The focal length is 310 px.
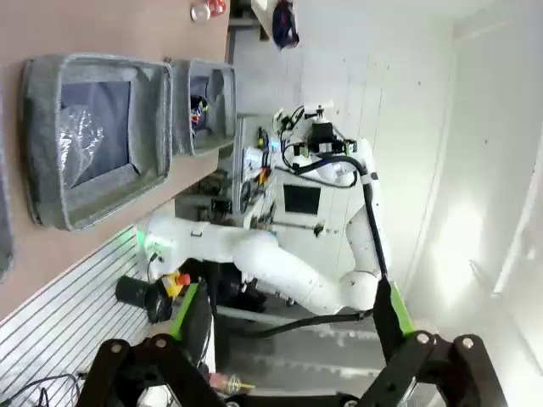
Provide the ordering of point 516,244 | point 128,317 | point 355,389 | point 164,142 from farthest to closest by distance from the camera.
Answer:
point 355,389
point 516,244
point 128,317
point 164,142

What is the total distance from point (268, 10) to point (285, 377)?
3479mm

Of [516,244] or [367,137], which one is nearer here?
[516,244]

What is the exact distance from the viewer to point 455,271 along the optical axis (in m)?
2.691

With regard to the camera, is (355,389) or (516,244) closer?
(516,244)

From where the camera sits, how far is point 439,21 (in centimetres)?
279.0

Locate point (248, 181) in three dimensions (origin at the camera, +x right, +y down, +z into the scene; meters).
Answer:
(-0.196, -0.192, 2.181)

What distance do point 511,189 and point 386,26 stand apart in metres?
2.273

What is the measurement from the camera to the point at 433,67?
2999mm

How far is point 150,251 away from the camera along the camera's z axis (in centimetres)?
88.3

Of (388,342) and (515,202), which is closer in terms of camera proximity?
(388,342)

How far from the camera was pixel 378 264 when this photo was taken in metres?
0.803

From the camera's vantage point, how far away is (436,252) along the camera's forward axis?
10.440ft

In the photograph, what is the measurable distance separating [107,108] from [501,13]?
10.402 feet

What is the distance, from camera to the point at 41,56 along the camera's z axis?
0.279 metres

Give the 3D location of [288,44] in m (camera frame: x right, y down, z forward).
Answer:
(0.124, -1.536, 2.609)

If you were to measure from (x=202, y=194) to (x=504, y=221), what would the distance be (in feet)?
7.756

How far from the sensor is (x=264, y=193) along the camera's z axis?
8.409ft

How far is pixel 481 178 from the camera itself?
241.1cm

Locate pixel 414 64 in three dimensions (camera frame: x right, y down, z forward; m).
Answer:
(1.605, -1.667, 3.039)

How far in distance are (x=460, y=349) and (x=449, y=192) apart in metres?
3.531

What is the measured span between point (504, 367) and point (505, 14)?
293.9 cm

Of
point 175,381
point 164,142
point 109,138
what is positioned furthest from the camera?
point 164,142
